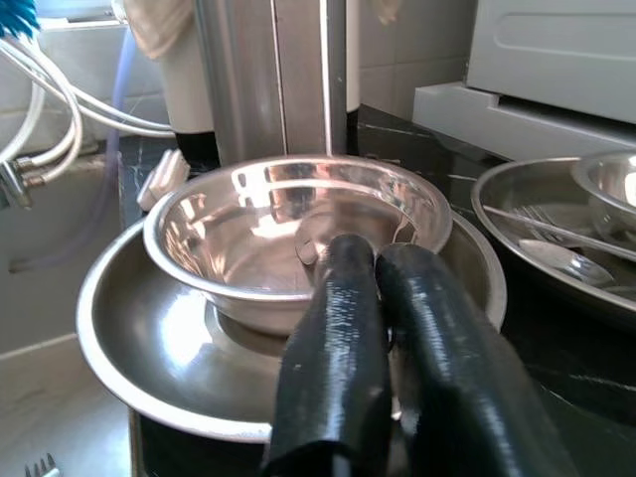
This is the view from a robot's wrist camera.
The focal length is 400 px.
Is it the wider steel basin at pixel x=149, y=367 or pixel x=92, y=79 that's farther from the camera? Pixel x=92, y=79
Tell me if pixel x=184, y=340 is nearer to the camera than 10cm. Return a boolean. False
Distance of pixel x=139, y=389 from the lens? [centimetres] ~14.2cm
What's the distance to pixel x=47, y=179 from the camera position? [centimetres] ~34.6cm
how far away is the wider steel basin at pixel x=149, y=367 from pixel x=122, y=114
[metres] ~0.340m
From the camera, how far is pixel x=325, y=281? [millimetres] ~74mm
